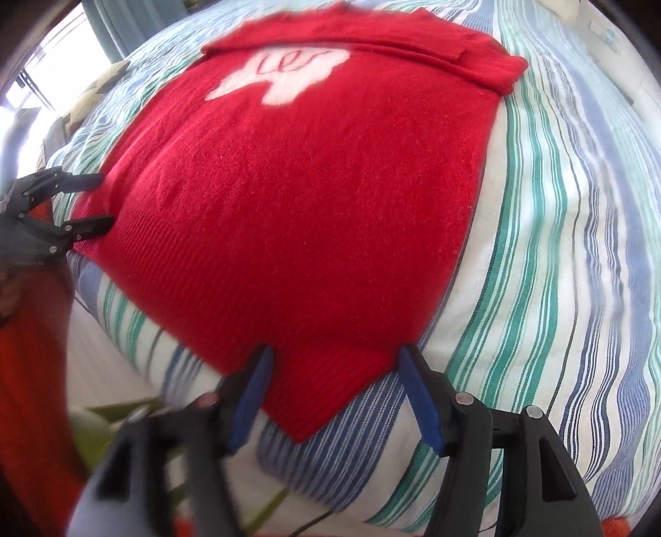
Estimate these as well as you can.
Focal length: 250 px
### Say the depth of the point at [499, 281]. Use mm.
100

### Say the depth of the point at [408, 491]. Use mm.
79

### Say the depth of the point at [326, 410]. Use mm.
94

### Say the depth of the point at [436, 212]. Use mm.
108

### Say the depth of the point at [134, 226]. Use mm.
125

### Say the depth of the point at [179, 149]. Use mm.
139

